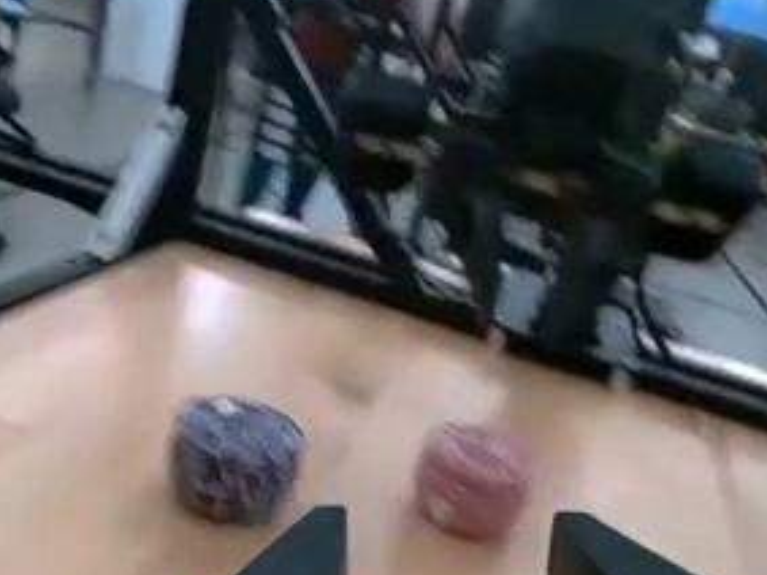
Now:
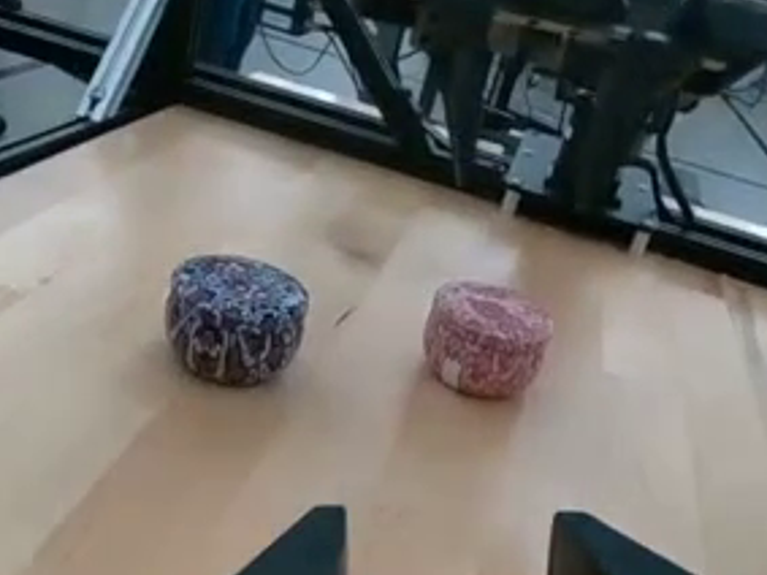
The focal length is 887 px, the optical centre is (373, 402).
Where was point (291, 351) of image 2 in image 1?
[286, 490]
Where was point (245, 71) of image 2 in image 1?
[246, 211]
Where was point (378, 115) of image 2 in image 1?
[370, 253]
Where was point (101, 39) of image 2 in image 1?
[109, 178]
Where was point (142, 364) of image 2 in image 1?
[143, 502]
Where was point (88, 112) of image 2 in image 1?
[95, 249]
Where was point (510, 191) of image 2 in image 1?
[496, 329]
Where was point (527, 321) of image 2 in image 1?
[511, 463]
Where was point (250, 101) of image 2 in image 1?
[250, 240]
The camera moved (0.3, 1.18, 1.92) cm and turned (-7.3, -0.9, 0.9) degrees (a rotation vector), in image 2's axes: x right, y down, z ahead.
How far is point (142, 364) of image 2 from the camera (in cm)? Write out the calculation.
Match in image 1: (143, 502)
Lens distortion: small
Without the rotation = (143, 502) rotated by (7.3, 0.9, -0.9) degrees = (160, 392)
Shift in y = 392 − 364 = 28 px
Pixels from centre = 392 − 402 = -10 px
Depth = (focal length × move down − pixels from centre × move ahead) ÷ shift = (887 × 1.18 − (-10) × 1.92) ÷ 28 = (1046.66 − (-19.2)) ÷ 28 = 1065.86 ÷ 28 = 38.1 cm
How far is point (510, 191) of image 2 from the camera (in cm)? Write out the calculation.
Match in image 1: (496, 329)
Lens distortion: small
Without the rotation = (496, 329) rotated by (7.3, 0.9, -0.9) degrees = (511, 211)
Shift in y = 211 − 191 = 20 px
Pixels from centre = 211 − 402 = -191 px
Depth = (focal length × move down − pixels from centre × move ahead) ÷ shift = (887 × 1.18 − (-191) × 1.92) ÷ 20 = (1046.66 − (-366.72)) ÷ 20 = 1413.38 ÷ 20 = 70.7 cm
